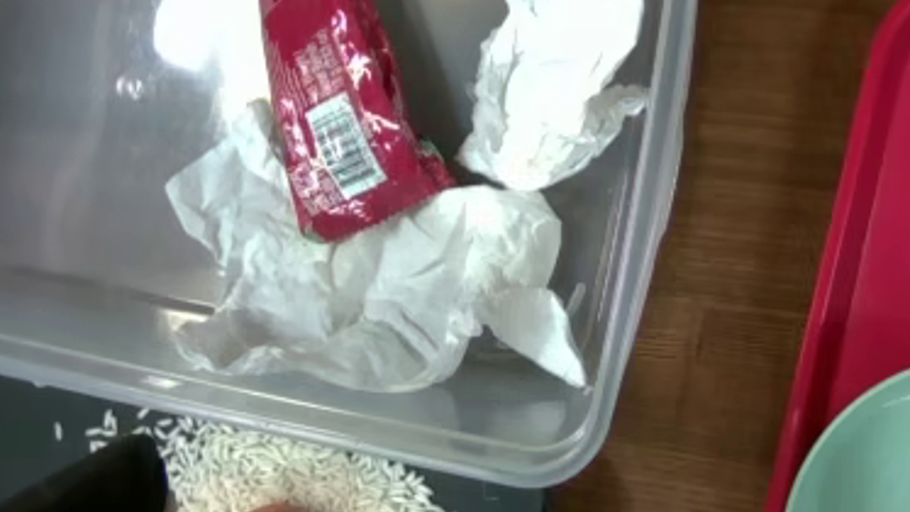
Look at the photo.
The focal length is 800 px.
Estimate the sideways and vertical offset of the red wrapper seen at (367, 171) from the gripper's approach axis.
The in-plane displacement from the gripper axis to the red wrapper seen at (367, 171) amounts to 63 millimeters left and 36 millimeters down.
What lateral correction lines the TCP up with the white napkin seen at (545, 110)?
4 millimeters left to line up with the white napkin seen at (545, 110).
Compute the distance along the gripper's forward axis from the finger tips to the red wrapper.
169 millimeters along the approach axis.
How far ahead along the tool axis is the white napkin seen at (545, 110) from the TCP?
171 millimeters along the approach axis.
